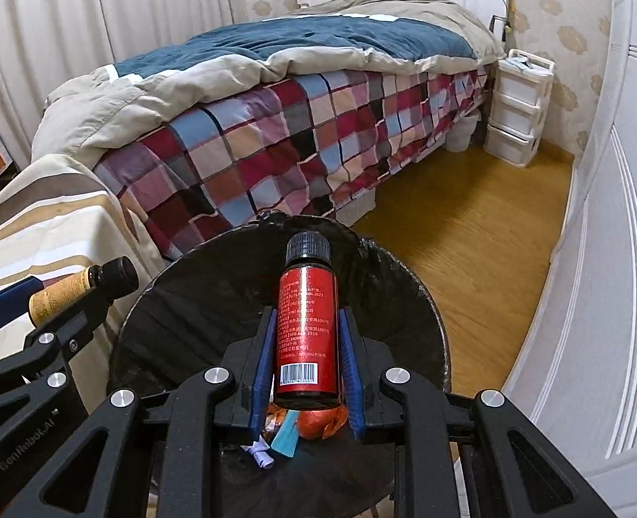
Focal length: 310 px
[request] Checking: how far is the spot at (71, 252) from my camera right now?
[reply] Close to 202 millimeters.
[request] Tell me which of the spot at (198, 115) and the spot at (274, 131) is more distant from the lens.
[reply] The spot at (274, 131).
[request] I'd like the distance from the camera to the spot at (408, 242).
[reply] It's 1062 millimeters away.
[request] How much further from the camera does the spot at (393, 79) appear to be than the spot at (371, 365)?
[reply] Approximately 642 millimeters.
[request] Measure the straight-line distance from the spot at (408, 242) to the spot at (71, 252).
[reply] Approximately 1007 millimeters.
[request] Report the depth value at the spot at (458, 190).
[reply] 1244 millimeters.
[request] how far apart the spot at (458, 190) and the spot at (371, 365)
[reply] That's roughly 1344 millimeters.
